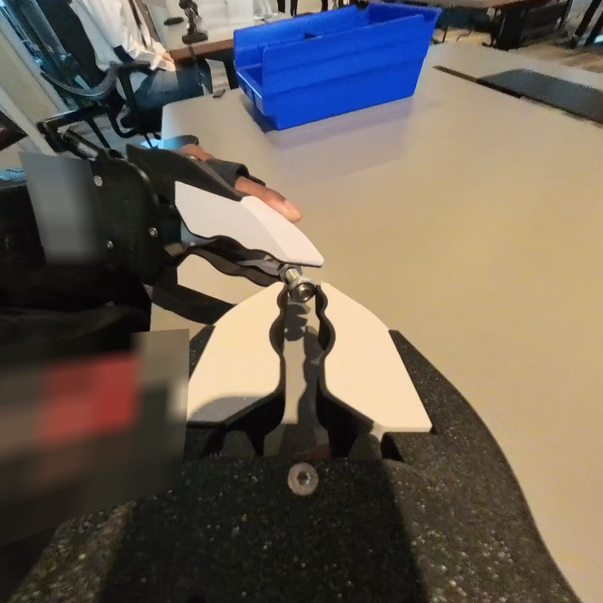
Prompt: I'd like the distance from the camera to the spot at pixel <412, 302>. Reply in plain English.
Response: The camera is separated from the spot at pixel <412, 302> by 206 mm.

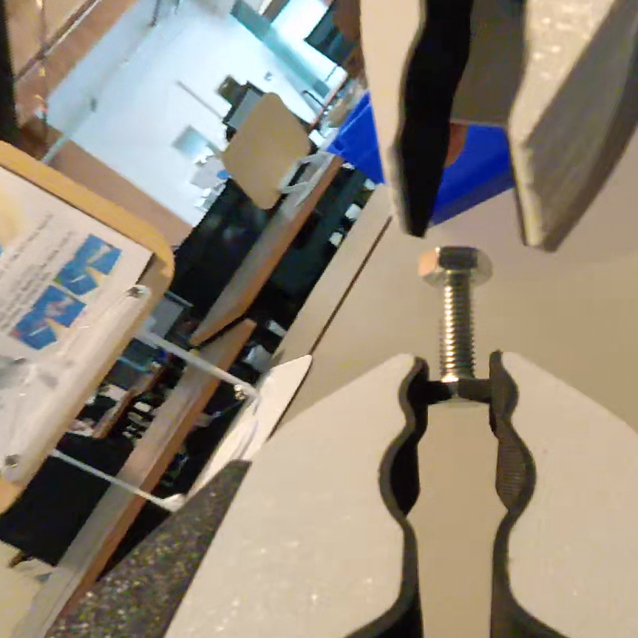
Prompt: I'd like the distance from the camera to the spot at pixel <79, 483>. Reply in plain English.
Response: The camera is separated from the spot at pixel <79, 483> by 2819 mm.

